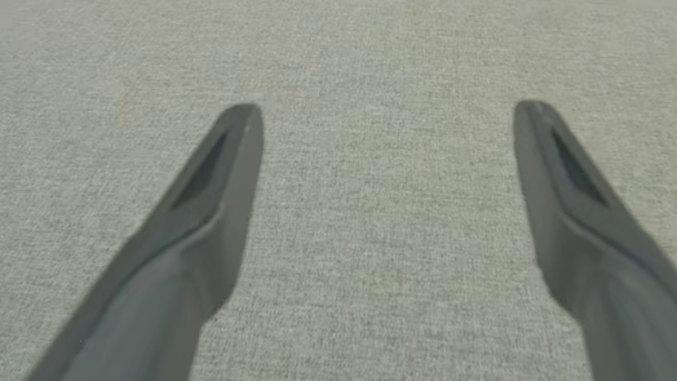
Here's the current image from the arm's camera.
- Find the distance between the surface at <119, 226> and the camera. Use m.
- Roughly 0.246 m.
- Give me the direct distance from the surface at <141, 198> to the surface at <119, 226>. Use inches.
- My estimate is 0.6 in.
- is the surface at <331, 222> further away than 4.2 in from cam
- yes
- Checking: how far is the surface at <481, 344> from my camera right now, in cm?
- Somewhere near 20.9 cm.
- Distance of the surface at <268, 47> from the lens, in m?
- 0.336 m from the camera.
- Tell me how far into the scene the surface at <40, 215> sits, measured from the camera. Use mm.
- I'd estimate 253 mm.
